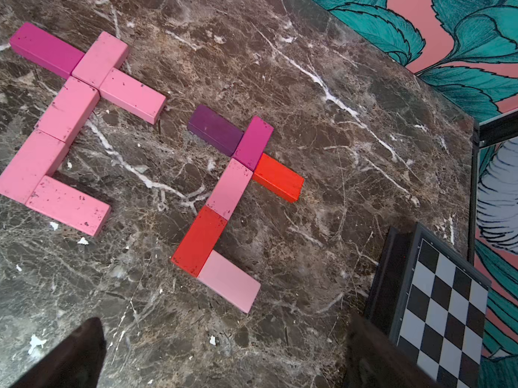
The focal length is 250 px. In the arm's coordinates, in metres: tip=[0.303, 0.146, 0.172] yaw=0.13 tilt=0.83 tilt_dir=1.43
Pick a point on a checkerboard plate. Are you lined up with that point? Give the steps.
Checkerboard plate: at (441, 305)
Spot straight below the gripper: (178, 298)
Gap right in the image ≈ 0.299 m
Gap up in the image ≈ -0.008 m
Image right, in the arm's axes = (cos(yaw), sin(yaw)) = (cos(0.13), sin(0.13)) = (0.992, 0.130)
Image up, in the arm's axes = (-sin(yaw), cos(yaw)) = (-0.130, 0.992)
Move = gap right × image right + gap up × image up = 0.299 × (0.992, 0.130) + (-0.008) × (-0.130, 0.992) = (0.298, 0.031) m
Goal = tip + move = (0.303, 0.146) + (0.298, 0.031) = (0.601, 0.177) m
Length of the move = √(0.298² + 0.031²) = 0.300 m
Lined up (within 0.02 m)? 0.300 ≥ 0.02, so no
